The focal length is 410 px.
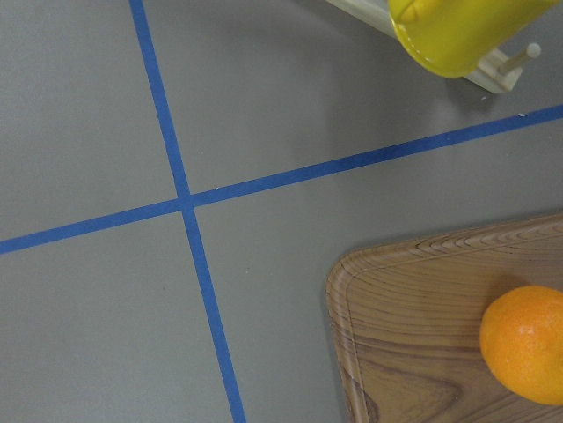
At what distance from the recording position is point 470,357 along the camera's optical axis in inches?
11.94

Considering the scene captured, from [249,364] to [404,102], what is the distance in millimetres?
236

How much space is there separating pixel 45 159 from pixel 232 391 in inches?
9.28

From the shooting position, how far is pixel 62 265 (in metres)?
0.325

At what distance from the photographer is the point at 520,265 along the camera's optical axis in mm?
300

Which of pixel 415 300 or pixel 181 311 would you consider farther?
pixel 181 311

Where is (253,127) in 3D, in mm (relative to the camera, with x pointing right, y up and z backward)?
(-21, 66, -316)

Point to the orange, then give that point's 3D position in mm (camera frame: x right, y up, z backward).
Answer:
(525, 345), at (150, -81, -250)

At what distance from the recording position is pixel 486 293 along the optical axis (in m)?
0.301

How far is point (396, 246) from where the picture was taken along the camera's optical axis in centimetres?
30.8

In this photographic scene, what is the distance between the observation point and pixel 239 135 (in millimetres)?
317

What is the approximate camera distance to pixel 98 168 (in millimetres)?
321

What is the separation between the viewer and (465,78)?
0.309 meters

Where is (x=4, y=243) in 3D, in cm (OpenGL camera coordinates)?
(-22.1, -2.4, -32.5)

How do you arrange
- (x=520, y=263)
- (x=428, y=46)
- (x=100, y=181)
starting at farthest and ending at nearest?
(x=100, y=181), (x=520, y=263), (x=428, y=46)

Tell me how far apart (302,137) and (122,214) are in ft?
0.502

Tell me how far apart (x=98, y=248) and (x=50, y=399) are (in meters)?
0.130

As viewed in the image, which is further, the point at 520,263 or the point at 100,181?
the point at 100,181
